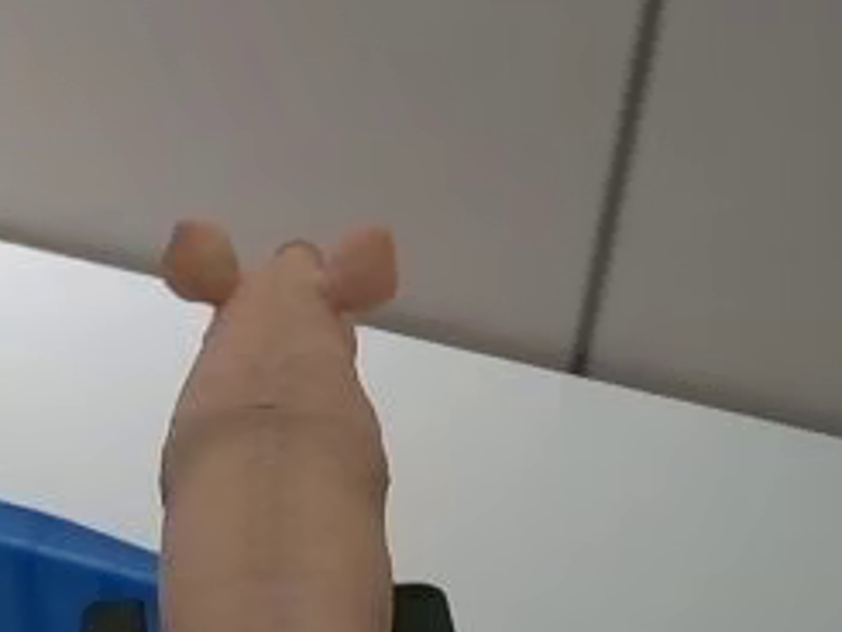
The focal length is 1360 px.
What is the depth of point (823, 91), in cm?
44.9
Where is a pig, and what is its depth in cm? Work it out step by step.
Location: (273, 510)
Opposite edges: (163, 568), (390, 568)
Span in the image = 390 - 163 = 227 px
Real span: about 2.7 cm
Depth = focal length * real span / span in the image = 1360 * 2.7 / 227 = 16.2 cm
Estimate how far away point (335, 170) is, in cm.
53.6
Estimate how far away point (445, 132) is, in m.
0.51
